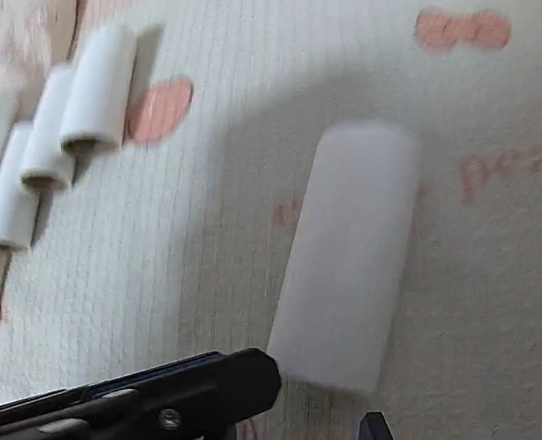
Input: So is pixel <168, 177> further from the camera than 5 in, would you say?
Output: Yes
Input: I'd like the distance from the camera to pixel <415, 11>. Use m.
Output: 0.177 m
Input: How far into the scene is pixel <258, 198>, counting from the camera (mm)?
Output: 177 mm
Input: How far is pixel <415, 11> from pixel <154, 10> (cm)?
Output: 19.7 cm
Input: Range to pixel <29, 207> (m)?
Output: 0.250 m
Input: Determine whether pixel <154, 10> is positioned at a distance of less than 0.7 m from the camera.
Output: Yes
